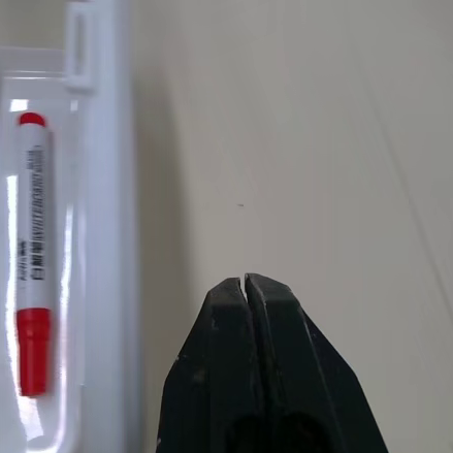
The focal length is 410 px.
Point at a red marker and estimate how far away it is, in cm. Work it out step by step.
Position in the image: (32, 278)
Edges: (18, 254), (49, 254)
Span in pixels = 49 - 18 = 31 px
Physical span: about 1.2 cm
Distance = focal length * physical span / span in pixels = 410 * 1.2 / 31 = 15.9 cm
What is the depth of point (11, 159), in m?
0.194
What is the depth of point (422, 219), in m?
0.230
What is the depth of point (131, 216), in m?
0.082
